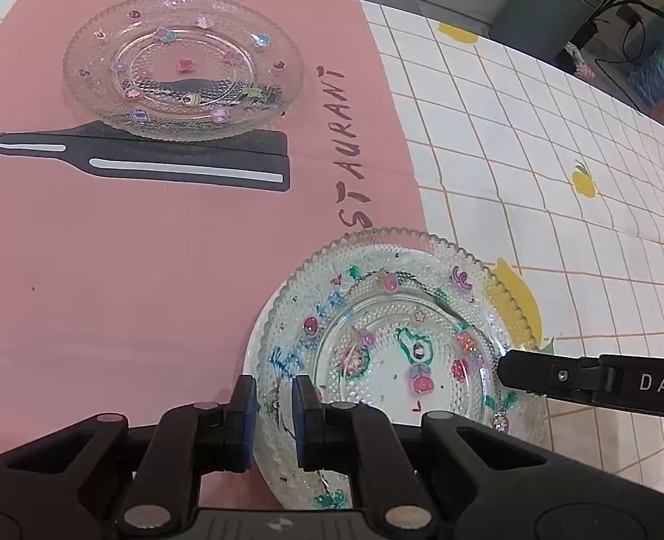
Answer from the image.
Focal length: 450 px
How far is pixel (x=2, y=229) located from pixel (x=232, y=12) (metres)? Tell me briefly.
Close to 0.217 metres.

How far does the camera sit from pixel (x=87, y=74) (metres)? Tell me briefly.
Roughly 0.216 metres.

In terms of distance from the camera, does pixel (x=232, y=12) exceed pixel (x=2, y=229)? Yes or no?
Yes

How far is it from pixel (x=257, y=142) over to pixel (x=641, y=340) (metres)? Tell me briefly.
Approximately 0.322 metres.

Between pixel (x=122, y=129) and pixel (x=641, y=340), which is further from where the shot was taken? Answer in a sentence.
Pixel (x=641, y=340) is further away.

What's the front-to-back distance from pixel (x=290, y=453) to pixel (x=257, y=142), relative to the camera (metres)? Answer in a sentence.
Depth difference is 0.083 metres.

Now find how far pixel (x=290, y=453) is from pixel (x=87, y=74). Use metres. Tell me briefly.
Estimated: 0.233 metres.

